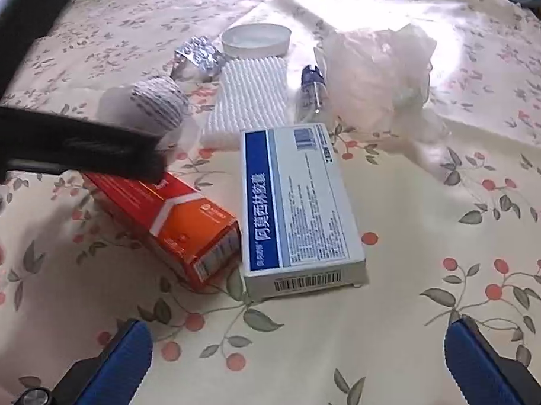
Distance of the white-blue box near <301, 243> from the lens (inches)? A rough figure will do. 8 in
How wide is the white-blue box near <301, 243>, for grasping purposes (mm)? 64 mm
